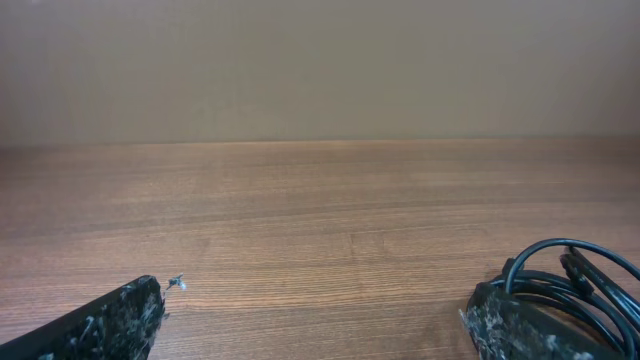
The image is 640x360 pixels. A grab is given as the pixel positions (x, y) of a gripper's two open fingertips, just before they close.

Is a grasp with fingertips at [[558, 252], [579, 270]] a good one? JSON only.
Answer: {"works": false, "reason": "misses"}

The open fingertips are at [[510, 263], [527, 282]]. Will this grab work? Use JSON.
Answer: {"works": true}

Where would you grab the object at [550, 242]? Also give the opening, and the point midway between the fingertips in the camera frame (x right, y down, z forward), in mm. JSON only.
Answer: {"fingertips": [[505, 266], [535, 277]], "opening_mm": 27, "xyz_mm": [195, 88, 314]}

